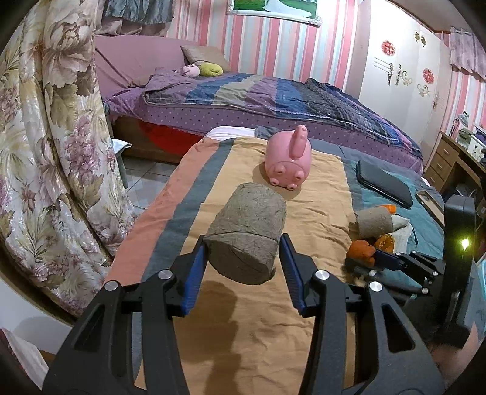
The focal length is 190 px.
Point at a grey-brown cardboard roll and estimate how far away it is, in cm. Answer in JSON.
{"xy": [246, 234], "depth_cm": 10.0}
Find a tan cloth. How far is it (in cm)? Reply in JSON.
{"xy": [273, 304], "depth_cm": 14.7}
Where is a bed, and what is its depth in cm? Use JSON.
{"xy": [273, 100], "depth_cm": 84.7}
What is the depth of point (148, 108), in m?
0.900
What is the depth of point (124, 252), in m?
0.170
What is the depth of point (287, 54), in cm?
206.0
